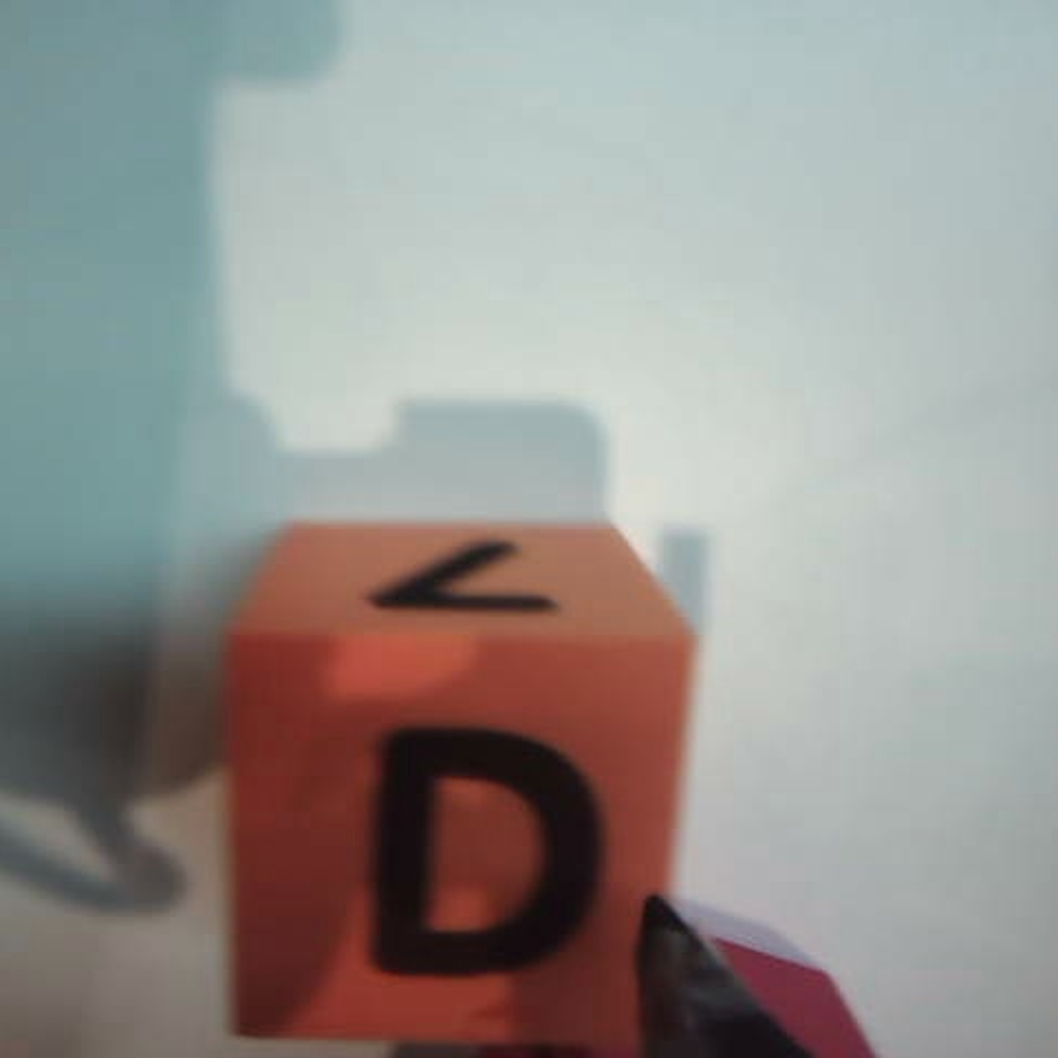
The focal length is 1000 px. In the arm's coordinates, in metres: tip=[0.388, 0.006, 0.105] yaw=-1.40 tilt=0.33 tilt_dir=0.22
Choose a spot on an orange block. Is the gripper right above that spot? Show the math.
Orange block: at (459, 774)
Going straight down, the gripper lands at: (319, 846)
Error right in the image: about 0.016 m
Error up in the image: about 0.008 m
Image right, in the arm's axes = (cos(yaw), sin(yaw)) = (cos(-1.40), sin(-1.40)) = (0.170, -0.985)
Image up, in the arm's axes = (-sin(yaw), cos(yaw)) = (0.985, 0.170)
Move = error right * image right + error up * image up = 0.016 * (0.170, -0.985) + 0.008 * (0.985, 0.170) = (0.011, -0.014) m
New position = tip + move = (0.388, 0.006) + (0.011, -0.014) = (0.399, -0.008) m
Length of the move = sqrt(0.011^2 + (-0.014)^2) = 0.018 m
Lined up (within 0.02 m)? 0.018 < 0.02, so yes
